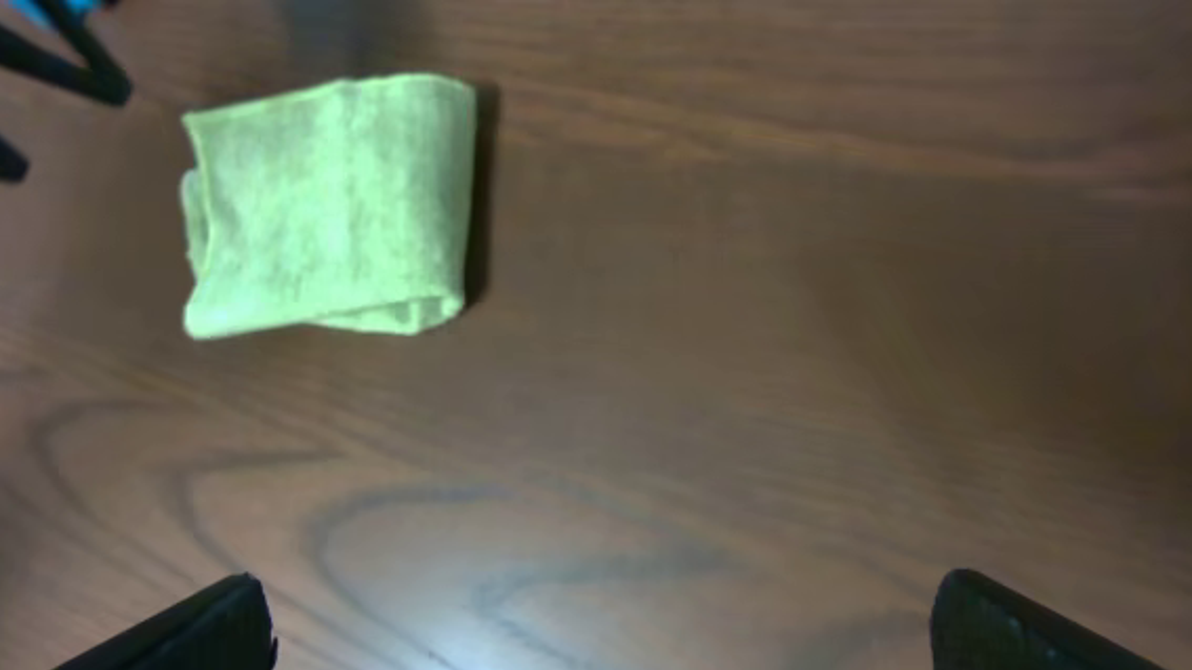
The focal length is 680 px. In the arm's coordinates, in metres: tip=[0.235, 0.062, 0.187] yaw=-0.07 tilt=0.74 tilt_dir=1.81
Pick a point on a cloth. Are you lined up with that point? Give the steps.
Cloth: at (329, 181)
Going straight down, the gripper lands at: (721, 586)
Gap right in the image ≈ -0.176 m
Gap up in the image ≈ 0.186 m
Image right, in the arm's axes = (cos(yaw), sin(yaw)) = (cos(-0.07), sin(-0.07)) = (0.998, -0.070)
Image up, in the arm's axes = (-sin(yaw), cos(yaw)) = (0.070, 0.998)
Move = gap right · image right + gap up · image up = -0.176 · (0.998, -0.070) + 0.186 · (0.070, 0.998) = (-0.163, 0.198) m
Goal = tip + move = (0.235, 0.062) + (-0.163, 0.198) = (0.072, 0.260) m
Distance to move = √((-0.163)² + 0.198²) = 0.256 m
Lined up (within 0.02 m)? 0.256 ≥ 0.02, so no
